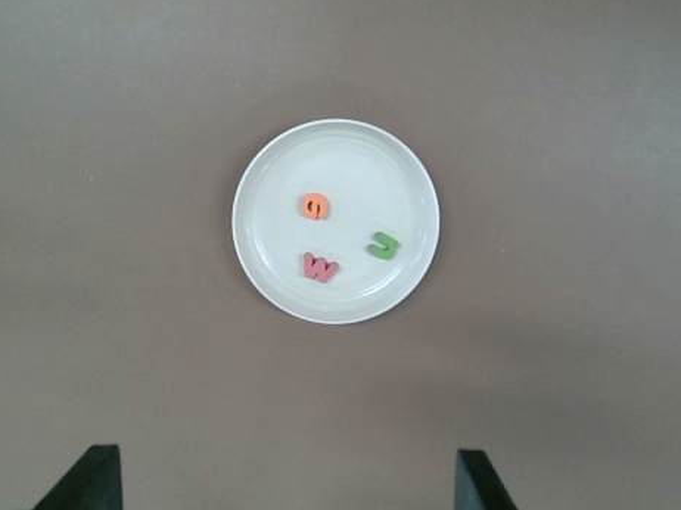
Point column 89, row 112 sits 0.547 metres from the camera.
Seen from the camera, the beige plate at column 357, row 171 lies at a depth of 0.556 metres.
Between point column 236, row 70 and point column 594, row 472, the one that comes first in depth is point column 236, row 70.
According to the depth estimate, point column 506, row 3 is 0.533 metres from the camera.
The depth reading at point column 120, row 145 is 0.554 metres.
